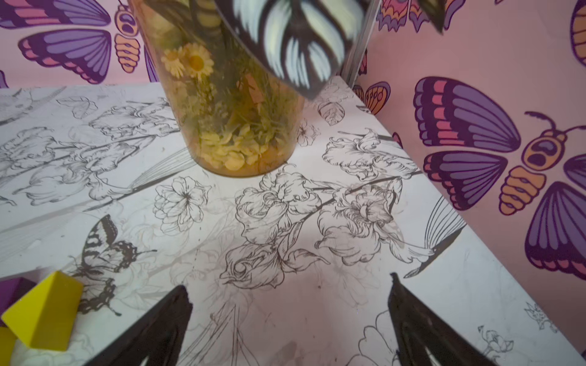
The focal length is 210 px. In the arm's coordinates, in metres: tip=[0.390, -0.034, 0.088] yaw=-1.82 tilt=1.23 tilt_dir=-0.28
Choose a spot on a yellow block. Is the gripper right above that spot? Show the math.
Yellow block: at (49, 301)
Going straight down, the gripper lands at: (280, 332)
Offset right in the image ≈ -0.148 m
Offset up in the image ≈ 0.008 m
Image right, in the arm's axes = (cos(yaw), sin(yaw)) = (cos(-1.82), sin(-1.82)) = (-0.247, -0.969)
Image up, in the arm's axes = (-sin(yaw), cos(yaw)) = (0.969, -0.247)
Move = offset right × image right + offset up × image up = -0.148 × (-0.247, -0.969) + 0.008 × (0.969, -0.247) = (0.044, 0.141) m
Goal = tip + move = (0.390, -0.034) + (0.044, 0.141) = (0.434, 0.107) m
Distance to move = √(0.044² + 0.141²) = 0.148 m
Lined up (within 0.02 m)? 0.148 ≥ 0.02, so no
